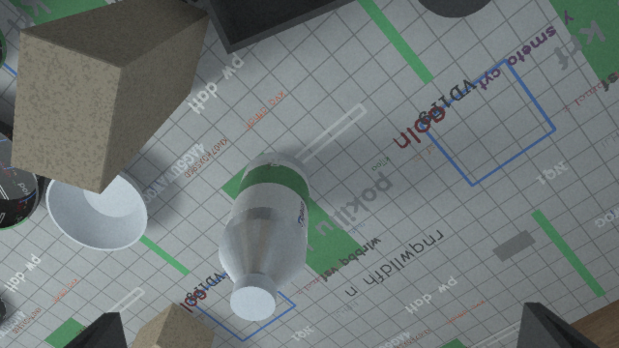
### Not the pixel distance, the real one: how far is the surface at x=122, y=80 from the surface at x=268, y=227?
Around 14.9 cm.

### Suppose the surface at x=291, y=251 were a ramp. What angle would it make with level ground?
Around 59°.

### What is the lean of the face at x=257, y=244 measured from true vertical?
Around 31°.

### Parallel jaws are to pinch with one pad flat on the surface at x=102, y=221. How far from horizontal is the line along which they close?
Around 35°.

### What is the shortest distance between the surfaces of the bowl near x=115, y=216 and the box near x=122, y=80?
Around 8.3 cm.

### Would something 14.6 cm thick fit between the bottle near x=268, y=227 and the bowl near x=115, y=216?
No.

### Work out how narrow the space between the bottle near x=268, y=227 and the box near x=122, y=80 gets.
Around 8.4 cm.

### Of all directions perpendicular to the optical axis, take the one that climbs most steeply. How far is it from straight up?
Around 63°.

